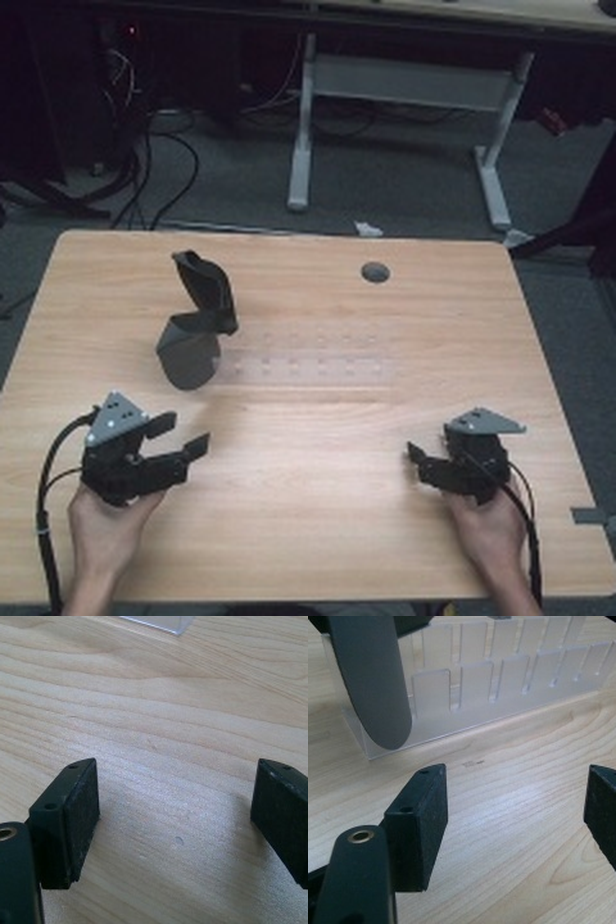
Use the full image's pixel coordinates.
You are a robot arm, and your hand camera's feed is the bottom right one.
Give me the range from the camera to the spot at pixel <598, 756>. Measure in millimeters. Approximately 324 millimeters.
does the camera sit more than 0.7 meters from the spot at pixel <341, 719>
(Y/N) N.
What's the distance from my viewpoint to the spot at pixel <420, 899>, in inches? Approximately 8.2 inches.
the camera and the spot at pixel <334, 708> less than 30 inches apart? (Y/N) Y.
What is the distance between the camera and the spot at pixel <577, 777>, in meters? Approximately 0.298 meters.
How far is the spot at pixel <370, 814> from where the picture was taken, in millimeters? Approximately 243 millimeters.
